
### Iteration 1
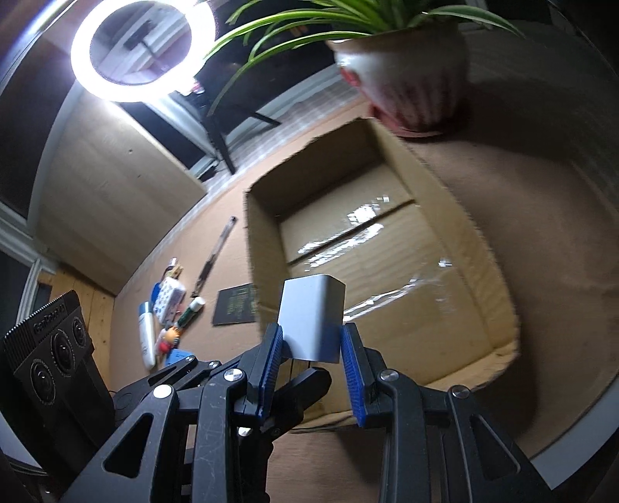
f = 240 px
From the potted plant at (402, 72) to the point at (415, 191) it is 0.123 m.
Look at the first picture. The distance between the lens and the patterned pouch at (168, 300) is 0.357 m.

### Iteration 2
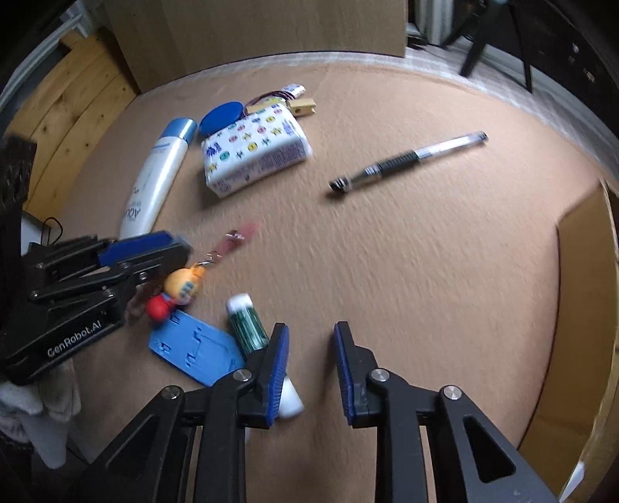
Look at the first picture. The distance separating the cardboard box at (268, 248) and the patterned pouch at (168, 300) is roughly 0.234 m.
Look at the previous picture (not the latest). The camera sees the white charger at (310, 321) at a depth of 0.120 m.
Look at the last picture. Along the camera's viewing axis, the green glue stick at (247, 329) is 0.125 m out.
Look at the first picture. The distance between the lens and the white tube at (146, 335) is 0.373 m.
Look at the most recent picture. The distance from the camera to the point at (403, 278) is 0.130 m.
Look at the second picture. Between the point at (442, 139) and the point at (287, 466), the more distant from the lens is the point at (442, 139).
